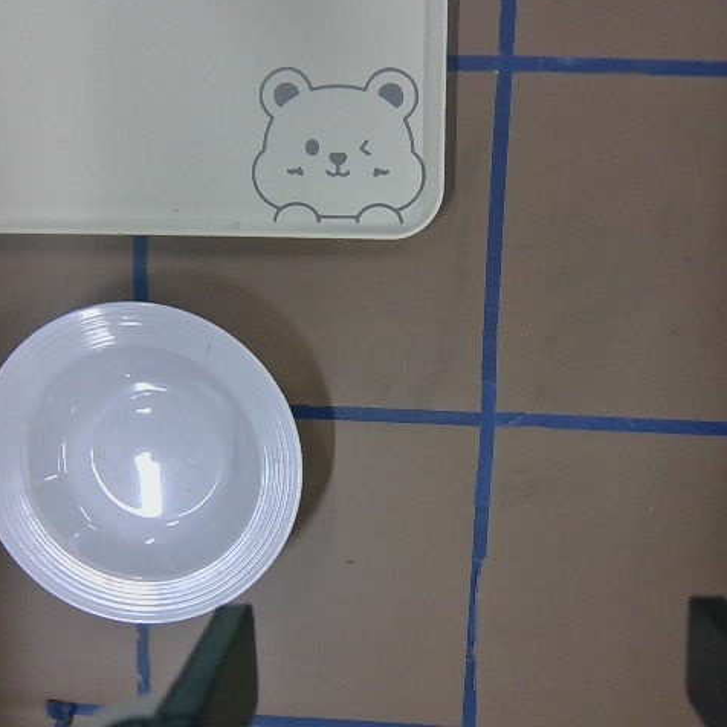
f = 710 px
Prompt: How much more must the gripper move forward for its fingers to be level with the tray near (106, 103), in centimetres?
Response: ~33.8 centimetres.

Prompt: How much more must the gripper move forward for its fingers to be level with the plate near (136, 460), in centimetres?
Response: ~34.3 centimetres.

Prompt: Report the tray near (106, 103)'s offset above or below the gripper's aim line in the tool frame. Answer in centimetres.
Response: Up: 19.4 centimetres.

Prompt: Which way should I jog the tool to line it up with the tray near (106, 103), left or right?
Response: Left.

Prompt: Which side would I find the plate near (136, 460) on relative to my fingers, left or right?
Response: Left.

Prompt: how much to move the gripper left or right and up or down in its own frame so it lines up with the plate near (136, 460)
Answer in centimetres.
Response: Left: 21.1 centimetres; down: 5.2 centimetres.

